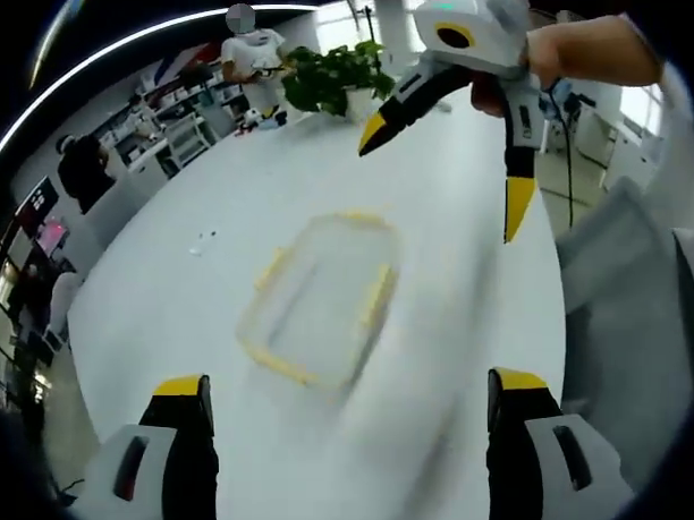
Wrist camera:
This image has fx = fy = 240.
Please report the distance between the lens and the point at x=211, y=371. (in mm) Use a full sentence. The z-distance from the camera to the point at x=211, y=371 is 242 mm.
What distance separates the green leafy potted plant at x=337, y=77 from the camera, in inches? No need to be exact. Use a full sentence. In camera coordinates, the green leafy potted plant at x=337, y=77 has a depth of 21 in.
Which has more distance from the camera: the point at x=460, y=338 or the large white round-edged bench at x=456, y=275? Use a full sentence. Of the pair the large white round-edged bench at x=456, y=275 and the point at x=460, y=338, the one farther out is the large white round-edged bench at x=456, y=275.
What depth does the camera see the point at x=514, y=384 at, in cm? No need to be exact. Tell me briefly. The point at x=514, y=384 is at a depth of 7 cm.
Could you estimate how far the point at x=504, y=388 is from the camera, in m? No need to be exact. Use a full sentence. Relative to the camera, the point at x=504, y=388 sits at a depth of 0.08 m.
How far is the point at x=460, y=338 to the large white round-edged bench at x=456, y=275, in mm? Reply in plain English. Straight-line distance, the point at x=460, y=338 to the large white round-edged bench at x=456, y=275: 82 mm.
